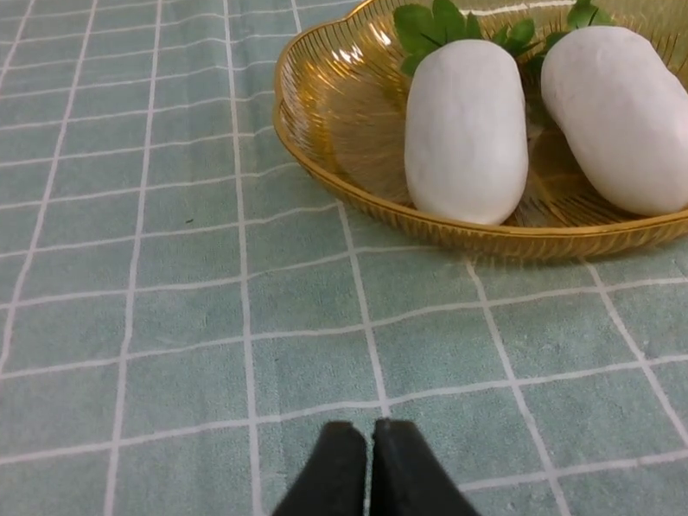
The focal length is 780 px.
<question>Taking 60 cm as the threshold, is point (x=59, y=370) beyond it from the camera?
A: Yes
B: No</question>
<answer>B: No</answer>
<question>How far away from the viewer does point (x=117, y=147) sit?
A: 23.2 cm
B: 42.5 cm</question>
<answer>B: 42.5 cm</answer>
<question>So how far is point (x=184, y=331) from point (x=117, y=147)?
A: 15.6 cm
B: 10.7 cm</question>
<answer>A: 15.6 cm</answer>
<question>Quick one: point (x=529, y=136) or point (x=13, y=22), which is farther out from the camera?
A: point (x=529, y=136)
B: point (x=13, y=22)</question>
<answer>B: point (x=13, y=22)</answer>
